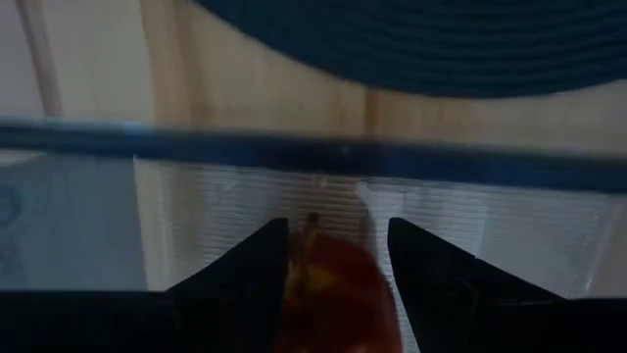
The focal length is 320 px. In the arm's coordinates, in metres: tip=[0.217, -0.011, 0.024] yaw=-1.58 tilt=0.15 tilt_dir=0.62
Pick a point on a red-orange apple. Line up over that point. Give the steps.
Red-orange apple: pixel (338, 295)
Spot straight below the gripper: (345, 200)
Error right in the image ~ -0.003 m
Error up in the image ~ -0.024 m
Image right, in the arm's axes = (cos(yaw), sin(yaw)) = (cos(-1.58), sin(-1.58)) = (-0.009, -1.000)
Image up, in the arm's axes = (-sin(yaw), cos(yaw)) = (1.000, -0.009)
Move = error right * image right + error up * image up = -0.003 * (-0.009, -1.000) + (-0.024) * (1.000, -0.009) = (-0.024, 0.003) m
New position = tip + move = (0.217, -0.011) + (-0.024, 0.003) = (0.193, -0.008) m
Distance to move = sqrt((-0.024)**2 + 0.003**2) = 0.024 m
Lined up before the move (within 0.02 m)? 0.024 >= 0.02, so no
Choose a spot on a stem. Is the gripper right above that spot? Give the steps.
Stem: pixel (312, 224)
Spot straight below the gripper: (345, 200)
Error right in the image ~ -0.016 m
Error up in the image ~ -0.012 m
Image right, in the arm's axes = (cos(yaw), sin(yaw)) = (cos(-1.58), sin(-1.58)) = (-0.009, -1.000)
Image up, in the arm's axes = (-sin(yaw), cos(yaw)) = (1.000, -0.009)
Move = error right * image right + error up * image up = -0.016 * (-0.009, -1.000) + (-0.012) * (1.000, -0.009) = (-0.012, 0.016) m
New position = tip + move = (0.217, -0.011) + (-0.012, 0.016) = (0.205, 0.005) m
Distance to move = sqrt((-0.012)**2 + 0.016**2) = 0.02000 m
Lined up (within 0.02 m)? 0.02000 >= 0.02, so no
